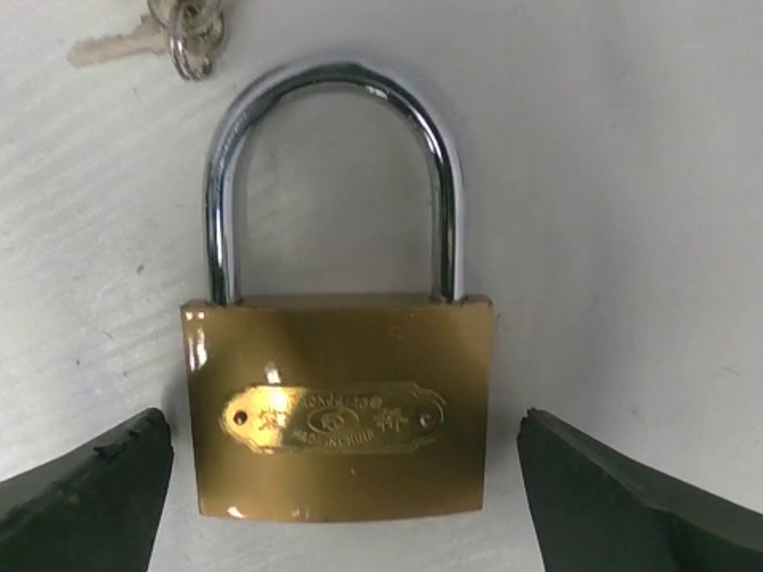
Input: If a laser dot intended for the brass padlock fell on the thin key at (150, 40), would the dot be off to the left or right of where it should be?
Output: left
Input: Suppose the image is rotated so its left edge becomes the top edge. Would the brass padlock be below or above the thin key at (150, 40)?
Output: below
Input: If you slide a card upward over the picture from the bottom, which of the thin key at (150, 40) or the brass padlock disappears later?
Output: the thin key
